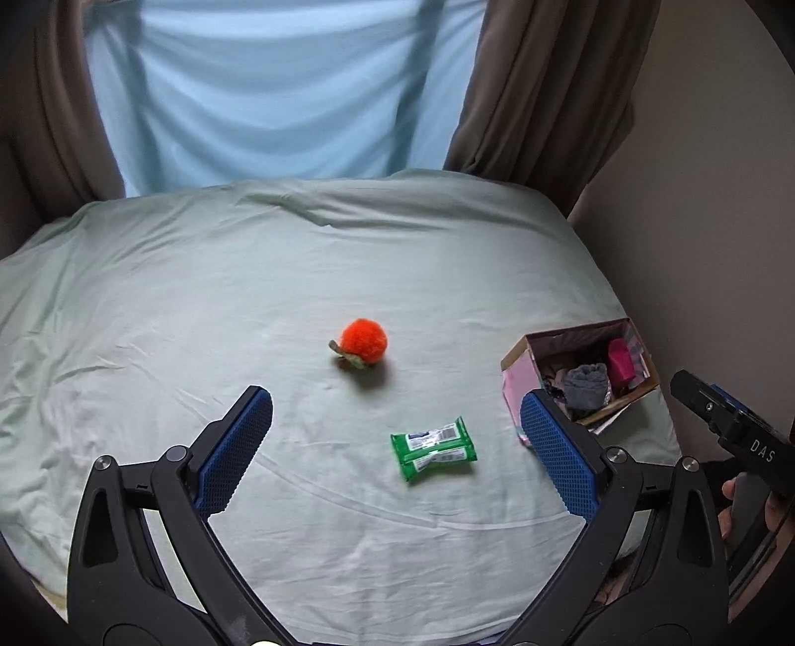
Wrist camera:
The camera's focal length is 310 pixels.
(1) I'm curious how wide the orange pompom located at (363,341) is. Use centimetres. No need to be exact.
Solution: Roughly 8 centimetres.
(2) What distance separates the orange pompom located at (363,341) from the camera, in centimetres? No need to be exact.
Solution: 45 centimetres, roughly.
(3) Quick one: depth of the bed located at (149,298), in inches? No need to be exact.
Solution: Approximately 18 inches.
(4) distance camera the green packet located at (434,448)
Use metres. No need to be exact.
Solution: About 0.40 metres from the camera.
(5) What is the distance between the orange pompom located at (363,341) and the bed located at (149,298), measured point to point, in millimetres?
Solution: Straight line: 454 millimetres.
